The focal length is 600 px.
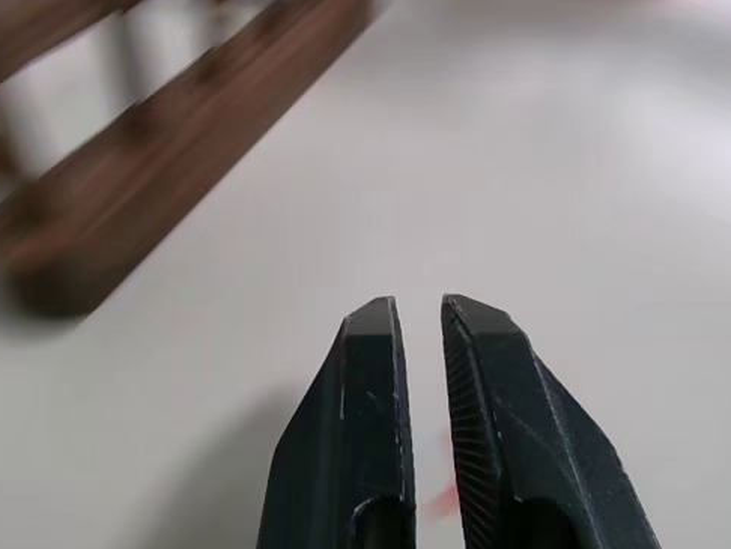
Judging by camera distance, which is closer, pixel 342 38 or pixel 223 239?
pixel 223 239

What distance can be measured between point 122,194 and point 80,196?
0.011m

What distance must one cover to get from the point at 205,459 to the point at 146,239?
7.0cm

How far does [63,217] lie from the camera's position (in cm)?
13.8

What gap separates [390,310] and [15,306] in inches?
3.87

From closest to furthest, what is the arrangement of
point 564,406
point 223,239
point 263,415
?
point 564,406, point 263,415, point 223,239

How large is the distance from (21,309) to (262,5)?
0.176 m

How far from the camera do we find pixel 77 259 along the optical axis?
0.453 ft

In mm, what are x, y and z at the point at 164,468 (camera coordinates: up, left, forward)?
(-37, 38, 113)

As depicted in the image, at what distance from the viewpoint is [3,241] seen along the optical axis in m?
0.132

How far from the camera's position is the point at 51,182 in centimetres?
14.5

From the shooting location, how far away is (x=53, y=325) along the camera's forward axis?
0.449ft

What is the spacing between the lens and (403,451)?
0.213 feet

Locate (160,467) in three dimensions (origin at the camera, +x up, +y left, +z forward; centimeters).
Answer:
(-3.7, 3.9, 11.4)

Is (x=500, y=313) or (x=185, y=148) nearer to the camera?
(x=500, y=313)

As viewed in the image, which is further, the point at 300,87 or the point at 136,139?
the point at 300,87

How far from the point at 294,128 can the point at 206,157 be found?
0.039 metres

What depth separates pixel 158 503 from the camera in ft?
0.356

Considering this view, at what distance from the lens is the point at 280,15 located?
0.235 metres

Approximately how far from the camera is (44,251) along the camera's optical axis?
0.434 ft

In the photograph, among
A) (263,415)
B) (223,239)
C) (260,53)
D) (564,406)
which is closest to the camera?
(564,406)

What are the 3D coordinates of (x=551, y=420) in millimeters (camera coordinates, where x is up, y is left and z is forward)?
(-17, -21, 68)
